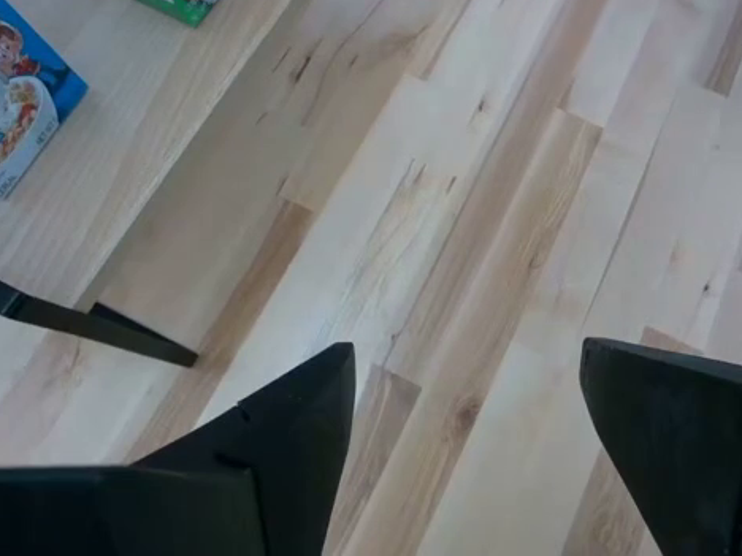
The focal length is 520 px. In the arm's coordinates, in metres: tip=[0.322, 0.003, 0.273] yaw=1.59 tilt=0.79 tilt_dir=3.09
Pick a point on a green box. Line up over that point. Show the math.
Green box: pixel (191, 8)
Going straight down, the gripper lands at: (411, 468)
Error right in the image ≈ -0.122 m
Error up in the image ≈ 0.205 m
Image right, in the arm's axes = (cos(yaw), sin(yaw)) = (cos(1.59), sin(1.59)) = (-0.019, 1.000)
Image up, in the arm's axes = (-sin(yaw), cos(yaw)) = (-1.000, -0.019)
Move = error right × image right + error up × image up = -0.122 × (-0.019, 1.000) + 0.205 × (-1.000, -0.019) = (-0.203, -0.126) m
New position = tip + move = (0.322, 0.003) + (-0.203, -0.126) = (0.119, -0.123) m
Distance to move = √((-0.203)² + (-0.126)²) = 0.239 m
Lined up already (within 0.02 m)? 0.239 ≥ 0.02, so no
